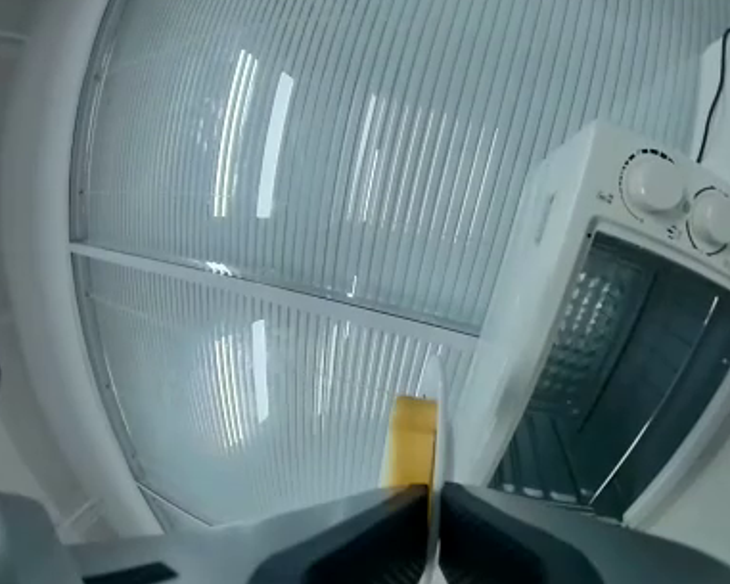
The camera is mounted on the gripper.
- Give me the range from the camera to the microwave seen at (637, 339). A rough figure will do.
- Estimated at 30 cm.
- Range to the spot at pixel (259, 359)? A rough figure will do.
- Its depth is about 65 cm.
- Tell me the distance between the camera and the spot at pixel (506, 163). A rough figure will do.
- The spot at pixel (506, 163) sits about 42 cm away.
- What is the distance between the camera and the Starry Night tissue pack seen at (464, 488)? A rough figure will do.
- I don't see the Starry Night tissue pack anywhere in the frame.
